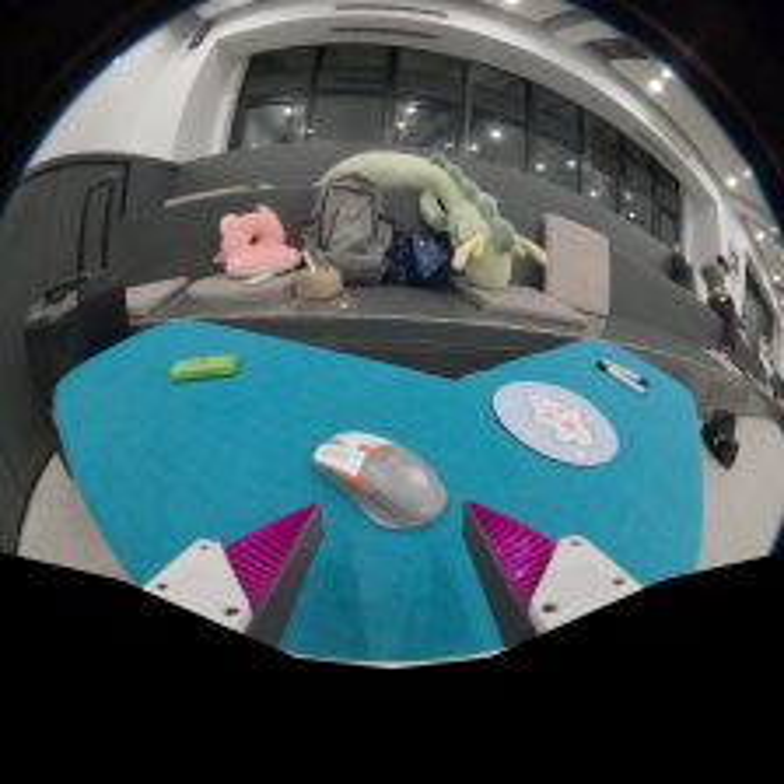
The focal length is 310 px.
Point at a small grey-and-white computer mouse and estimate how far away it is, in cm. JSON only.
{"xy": [397, 488], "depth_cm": 22.8}
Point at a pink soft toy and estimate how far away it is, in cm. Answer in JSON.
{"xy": [253, 243], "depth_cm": 101.7}
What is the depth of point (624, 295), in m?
1.41
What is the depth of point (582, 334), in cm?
87.1
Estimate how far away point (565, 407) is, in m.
0.40
